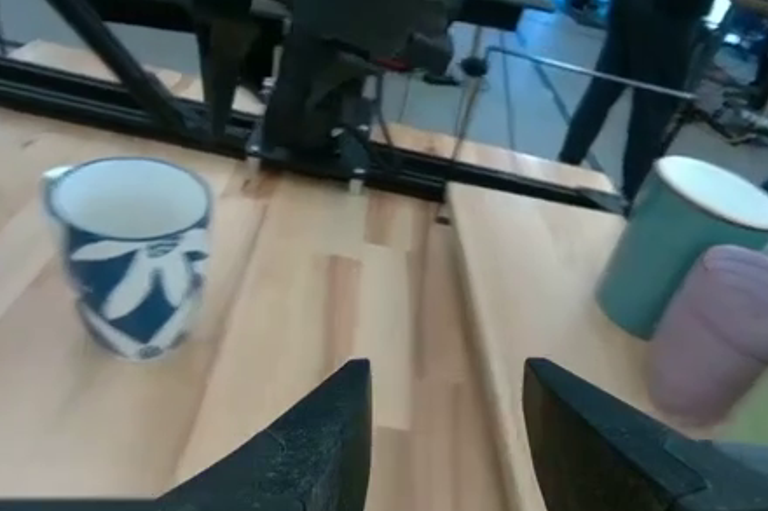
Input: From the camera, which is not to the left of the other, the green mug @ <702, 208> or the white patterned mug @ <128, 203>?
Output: The green mug.
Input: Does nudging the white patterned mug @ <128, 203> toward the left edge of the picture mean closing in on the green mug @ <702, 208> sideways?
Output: No.
